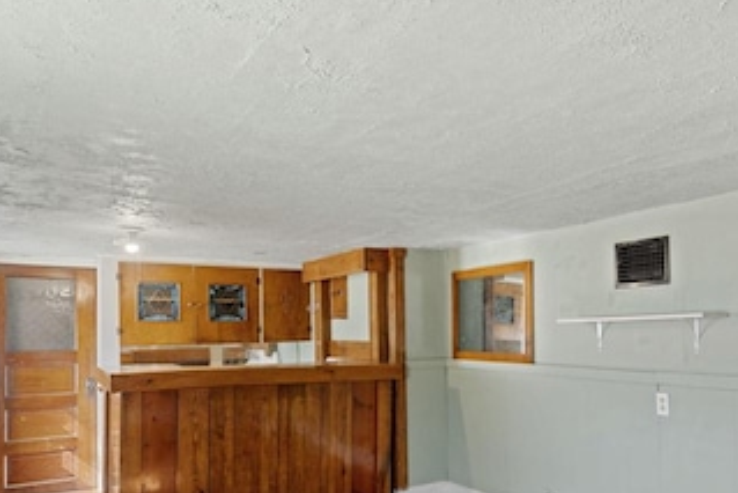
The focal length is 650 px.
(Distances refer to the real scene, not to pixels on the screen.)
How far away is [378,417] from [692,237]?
2.70m

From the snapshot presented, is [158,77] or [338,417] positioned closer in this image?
[158,77]

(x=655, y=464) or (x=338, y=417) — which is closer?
(x=655, y=464)

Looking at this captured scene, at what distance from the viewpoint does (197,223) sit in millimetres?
4125

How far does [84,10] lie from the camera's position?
4.82 ft

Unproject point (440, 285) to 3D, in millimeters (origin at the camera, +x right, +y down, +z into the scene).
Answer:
(597, 333, 5190)

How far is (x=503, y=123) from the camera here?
6.96 ft

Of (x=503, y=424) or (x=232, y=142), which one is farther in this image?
(x=503, y=424)

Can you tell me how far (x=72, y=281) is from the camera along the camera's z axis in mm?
5937

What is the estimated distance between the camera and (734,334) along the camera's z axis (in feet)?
9.48

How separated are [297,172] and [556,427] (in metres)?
2.39

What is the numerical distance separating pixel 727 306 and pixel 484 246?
6.70 ft

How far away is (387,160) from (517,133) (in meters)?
0.57

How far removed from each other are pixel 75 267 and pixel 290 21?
16.6 ft

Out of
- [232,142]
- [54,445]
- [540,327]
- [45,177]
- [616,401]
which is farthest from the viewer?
[54,445]

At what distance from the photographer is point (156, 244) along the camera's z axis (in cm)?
515

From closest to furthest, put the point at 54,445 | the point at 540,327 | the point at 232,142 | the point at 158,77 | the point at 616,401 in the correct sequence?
the point at 158,77 < the point at 232,142 < the point at 616,401 < the point at 540,327 < the point at 54,445

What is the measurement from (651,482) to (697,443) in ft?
1.30

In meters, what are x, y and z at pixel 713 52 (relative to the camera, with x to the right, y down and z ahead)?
(0.83, -0.46, 1.53)

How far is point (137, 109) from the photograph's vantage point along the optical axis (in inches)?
81.6

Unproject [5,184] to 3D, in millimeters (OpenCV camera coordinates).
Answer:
(-1546, -242, 3108)

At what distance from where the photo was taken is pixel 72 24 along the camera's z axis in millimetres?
1531

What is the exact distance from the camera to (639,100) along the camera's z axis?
1.86 metres
